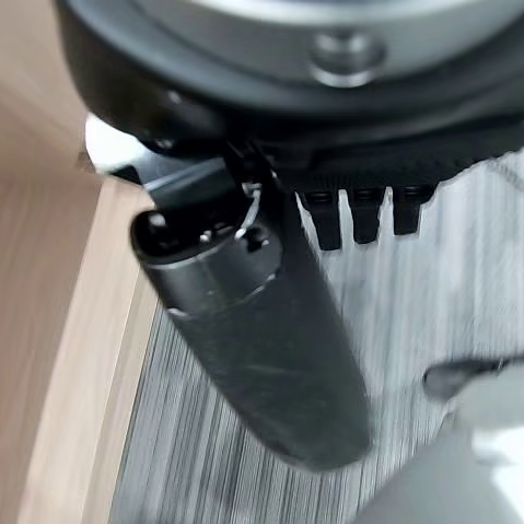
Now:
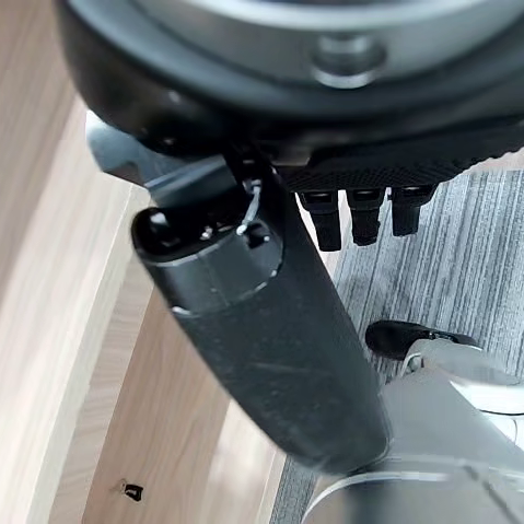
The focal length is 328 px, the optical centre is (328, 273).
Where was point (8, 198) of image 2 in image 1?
out of view
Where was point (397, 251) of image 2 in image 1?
hidden
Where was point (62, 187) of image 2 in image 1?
out of view
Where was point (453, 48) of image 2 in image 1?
on the gripper
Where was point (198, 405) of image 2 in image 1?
[15, 441]
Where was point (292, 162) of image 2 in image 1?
on the gripper
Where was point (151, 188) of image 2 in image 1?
on the gripper
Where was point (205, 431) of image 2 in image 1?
[24, 469]
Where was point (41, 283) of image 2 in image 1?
out of view
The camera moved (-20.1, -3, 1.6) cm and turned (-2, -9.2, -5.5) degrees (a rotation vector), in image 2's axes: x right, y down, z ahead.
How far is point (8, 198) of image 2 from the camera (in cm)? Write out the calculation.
Match in image 1: out of view, so can't triangulate
Depth ~ 25.9 cm
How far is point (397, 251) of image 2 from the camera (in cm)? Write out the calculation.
Match in image 1: hidden, so can't triangulate
Depth ~ 63.7 cm
